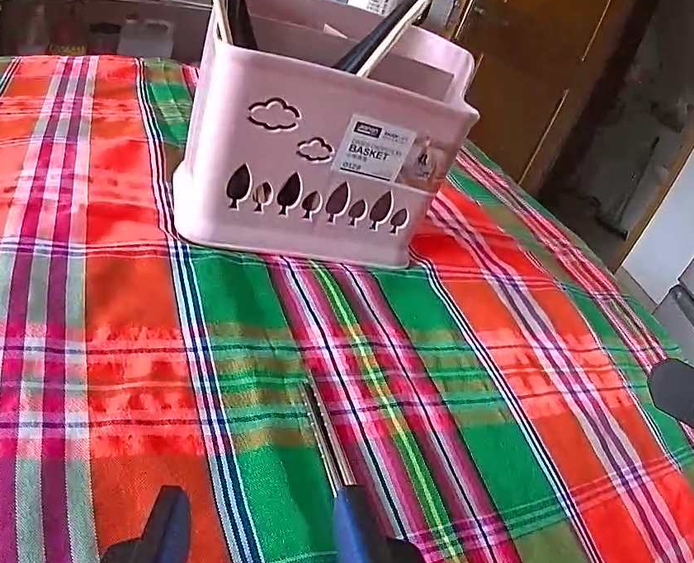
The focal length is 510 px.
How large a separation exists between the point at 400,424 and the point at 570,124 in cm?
199.4

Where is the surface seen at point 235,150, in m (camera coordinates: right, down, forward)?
(-0.054, -0.067, 0.246)

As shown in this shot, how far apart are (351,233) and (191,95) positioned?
269 mm

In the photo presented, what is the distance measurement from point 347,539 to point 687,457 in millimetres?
328

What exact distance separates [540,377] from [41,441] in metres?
0.263

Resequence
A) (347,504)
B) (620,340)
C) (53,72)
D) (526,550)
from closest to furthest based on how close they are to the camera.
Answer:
(347,504), (526,550), (620,340), (53,72)

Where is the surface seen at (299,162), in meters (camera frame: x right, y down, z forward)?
(-0.023, -0.062, 0.259)

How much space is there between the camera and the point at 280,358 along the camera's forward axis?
21.9 cm

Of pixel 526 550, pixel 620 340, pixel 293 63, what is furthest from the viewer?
pixel 620 340

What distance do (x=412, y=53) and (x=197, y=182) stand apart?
0.175m

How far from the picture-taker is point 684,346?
3.059 feet

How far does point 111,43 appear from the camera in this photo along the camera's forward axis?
123.5 cm

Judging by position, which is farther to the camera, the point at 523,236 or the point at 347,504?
the point at 523,236

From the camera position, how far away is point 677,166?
243.7cm

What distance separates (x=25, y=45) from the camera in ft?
3.480

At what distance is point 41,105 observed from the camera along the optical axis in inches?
13.90

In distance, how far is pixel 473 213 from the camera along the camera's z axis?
17.79 inches

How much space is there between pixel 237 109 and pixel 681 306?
1.083 m

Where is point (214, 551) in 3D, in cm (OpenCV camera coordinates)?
(-4.0, 8.5, 14.0)

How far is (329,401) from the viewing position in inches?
8.29

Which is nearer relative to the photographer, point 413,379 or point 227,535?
point 227,535

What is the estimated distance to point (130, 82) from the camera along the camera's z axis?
44.6 centimetres
